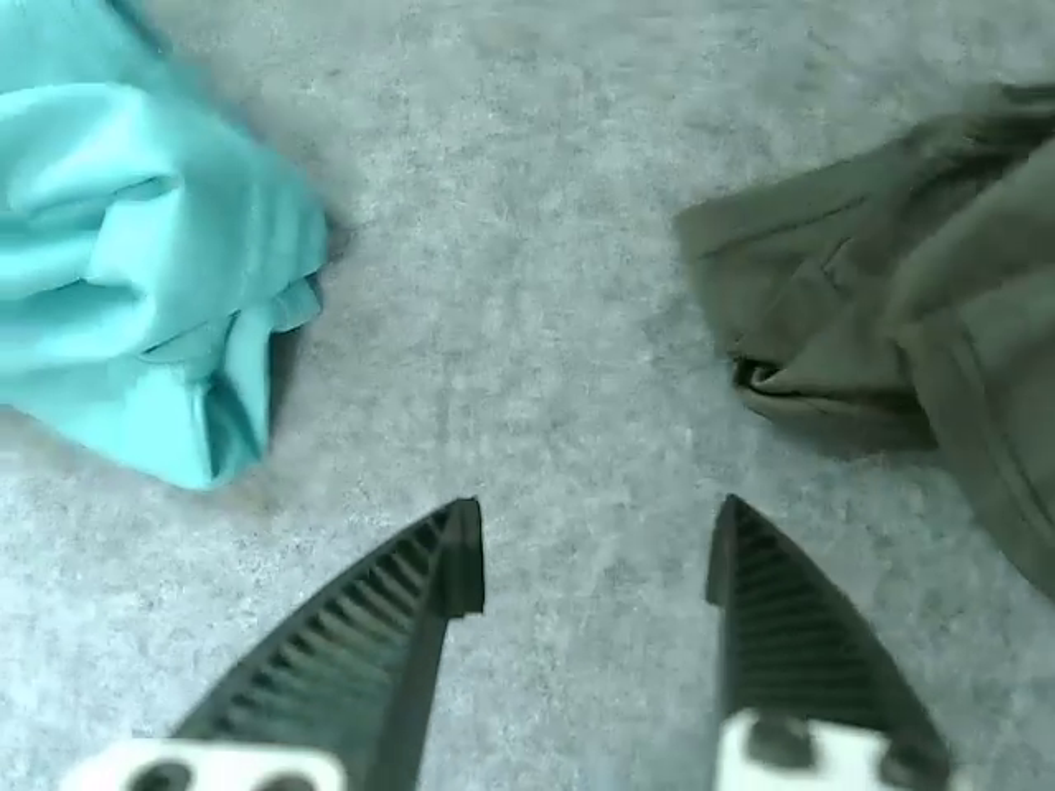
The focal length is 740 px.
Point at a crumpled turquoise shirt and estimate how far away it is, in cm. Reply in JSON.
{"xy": [140, 248], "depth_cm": 22.4}
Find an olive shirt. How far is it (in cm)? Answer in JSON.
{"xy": [899, 315], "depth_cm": 24.6}
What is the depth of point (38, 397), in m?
0.27
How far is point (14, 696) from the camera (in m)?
0.28
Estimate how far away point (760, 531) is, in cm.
12.2
